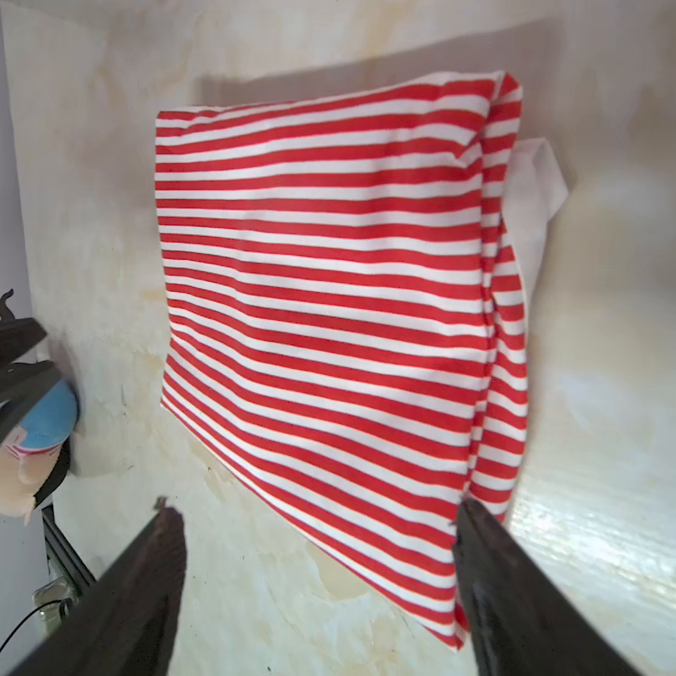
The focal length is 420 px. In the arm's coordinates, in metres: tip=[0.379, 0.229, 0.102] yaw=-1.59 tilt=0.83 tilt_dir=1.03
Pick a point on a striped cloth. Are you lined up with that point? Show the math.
Striped cloth: at (345, 373)
Going straight down, the gripper lands at: (474, 429)
Offset right in the picture ≈ -0.055 m
Offset up in the picture ≈ 0.011 m
Picture right, in the arm's axes = (cos(yaw), sin(yaw)) = (cos(-1.59), sin(-1.59)) = (-0.019, -1.000)
Picture up, in the arm's axes = (-sin(yaw), cos(yaw)) = (1.000, -0.019)
Move = offset right × picture right + offset up × picture up = -0.055 × (-0.019, -1.000) + 0.011 × (1.000, -0.019) = (0.012, 0.055) m
New position = tip + move = (0.379, 0.229) + (0.012, 0.055) = (0.391, 0.284) m
Length of the move = √(0.012² + 0.055²) = 0.056 m
Lined up (within 0.02 m)? 0.056 ≥ 0.02, so no
